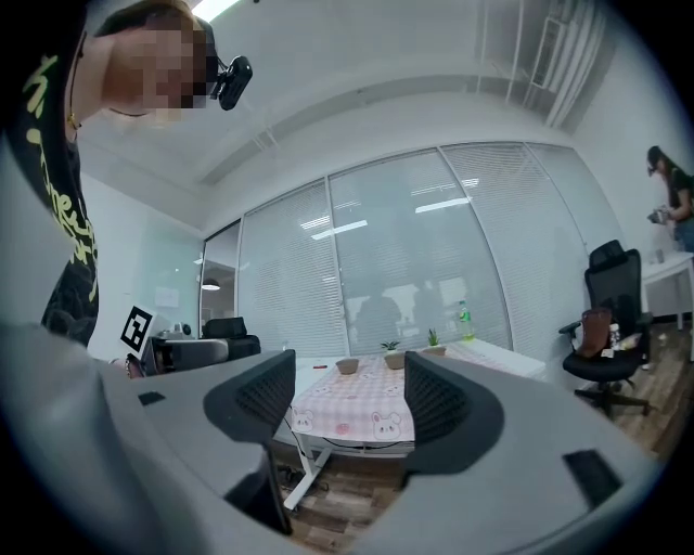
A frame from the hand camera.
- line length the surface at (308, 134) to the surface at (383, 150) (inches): 43.9
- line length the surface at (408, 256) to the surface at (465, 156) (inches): 44.8
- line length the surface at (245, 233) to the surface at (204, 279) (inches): 38.3
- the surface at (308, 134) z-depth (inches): 66.8
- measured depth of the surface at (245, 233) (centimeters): 160.3
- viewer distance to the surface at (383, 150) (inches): 51.9
